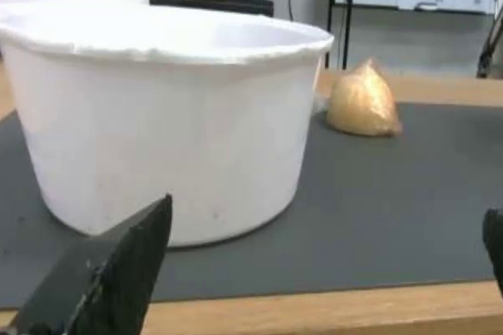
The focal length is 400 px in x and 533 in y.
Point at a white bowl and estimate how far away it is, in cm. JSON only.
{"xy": [146, 102], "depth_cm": 21.7}
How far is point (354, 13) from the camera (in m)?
2.981
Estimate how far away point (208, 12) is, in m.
0.392
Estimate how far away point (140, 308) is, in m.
0.109
